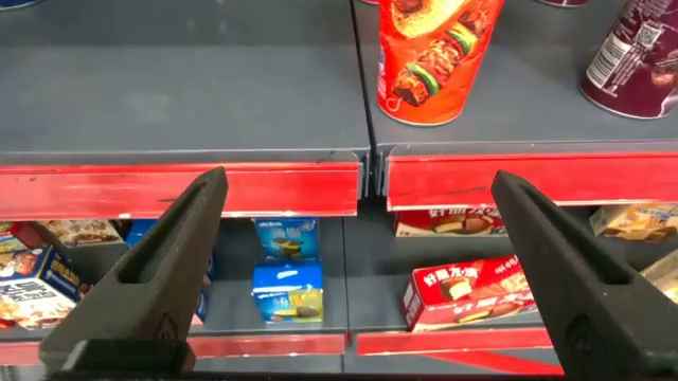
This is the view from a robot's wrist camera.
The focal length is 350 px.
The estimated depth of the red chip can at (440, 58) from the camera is 22 cm.
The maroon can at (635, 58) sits 24 cm from the camera.
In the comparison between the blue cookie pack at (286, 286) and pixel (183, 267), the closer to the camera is pixel (183, 267).
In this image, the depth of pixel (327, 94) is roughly 28 cm.
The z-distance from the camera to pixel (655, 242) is 67 cm.
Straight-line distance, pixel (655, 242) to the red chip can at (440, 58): 74 cm.
